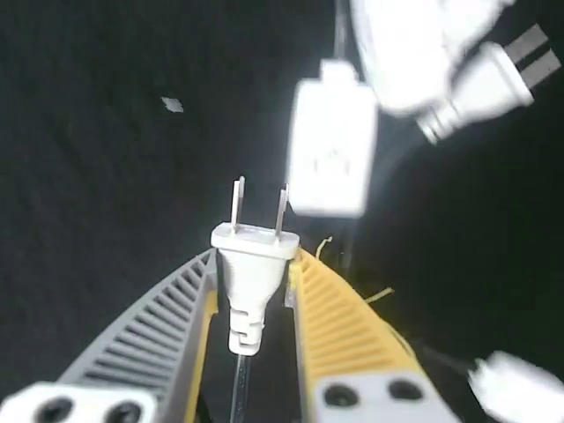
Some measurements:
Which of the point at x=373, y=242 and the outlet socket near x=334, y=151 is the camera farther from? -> The point at x=373, y=242
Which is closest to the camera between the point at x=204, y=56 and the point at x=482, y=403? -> The point at x=204, y=56
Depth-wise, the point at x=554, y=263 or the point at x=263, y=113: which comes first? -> The point at x=263, y=113
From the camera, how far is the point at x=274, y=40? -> 14.0 centimetres
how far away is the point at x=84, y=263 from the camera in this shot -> 18.0 centimetres
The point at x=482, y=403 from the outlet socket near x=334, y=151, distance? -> 17.0 centimetres
